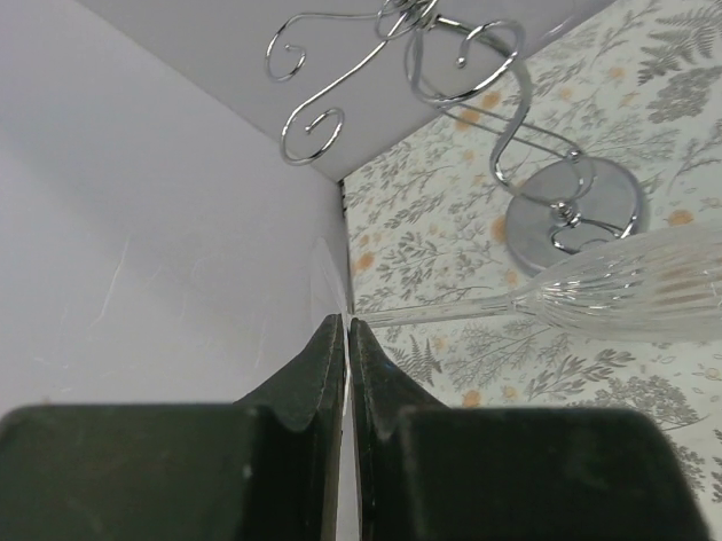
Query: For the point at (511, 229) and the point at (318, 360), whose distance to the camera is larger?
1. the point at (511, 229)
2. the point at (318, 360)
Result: 1
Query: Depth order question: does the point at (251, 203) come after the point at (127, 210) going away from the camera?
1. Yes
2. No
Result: 1
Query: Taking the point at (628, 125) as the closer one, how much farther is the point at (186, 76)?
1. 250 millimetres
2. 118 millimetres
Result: 2
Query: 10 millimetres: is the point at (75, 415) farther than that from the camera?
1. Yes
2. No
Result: 1
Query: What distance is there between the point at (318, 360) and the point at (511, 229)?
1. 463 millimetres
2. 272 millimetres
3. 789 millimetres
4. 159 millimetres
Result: 1
